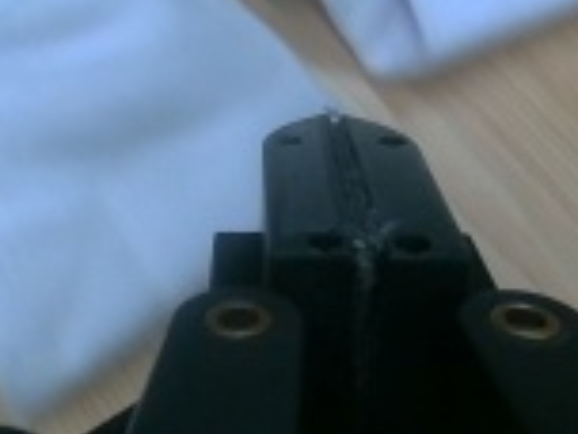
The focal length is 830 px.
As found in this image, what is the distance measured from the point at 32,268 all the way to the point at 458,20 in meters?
0.10

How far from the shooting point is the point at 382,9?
0.17 meters

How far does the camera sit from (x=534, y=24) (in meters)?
0.19

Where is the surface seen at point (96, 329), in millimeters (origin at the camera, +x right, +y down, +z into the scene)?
(-35, 20, 151)

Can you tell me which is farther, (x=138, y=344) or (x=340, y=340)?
(x=138, y=344)

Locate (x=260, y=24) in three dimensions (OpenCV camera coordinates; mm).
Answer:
(-6, -42, 178)

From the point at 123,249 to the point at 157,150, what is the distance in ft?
0.07

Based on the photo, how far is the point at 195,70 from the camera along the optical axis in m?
0.17

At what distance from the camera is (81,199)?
0.16 meters

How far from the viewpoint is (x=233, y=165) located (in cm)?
16.7

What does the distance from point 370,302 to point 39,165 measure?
0.315ft

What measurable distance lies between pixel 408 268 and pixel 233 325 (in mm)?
17

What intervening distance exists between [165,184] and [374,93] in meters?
0.05

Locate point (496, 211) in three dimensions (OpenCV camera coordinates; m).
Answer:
(0.043, -0.001, 0.177)

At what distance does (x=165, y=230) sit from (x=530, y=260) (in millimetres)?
75

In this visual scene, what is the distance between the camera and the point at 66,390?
148 millimetres

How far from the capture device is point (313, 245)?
3.24 inches

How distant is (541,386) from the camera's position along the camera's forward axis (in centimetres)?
6.6

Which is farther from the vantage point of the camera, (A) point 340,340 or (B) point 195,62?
(B) point 195,62

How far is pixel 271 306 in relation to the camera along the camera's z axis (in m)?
0.07
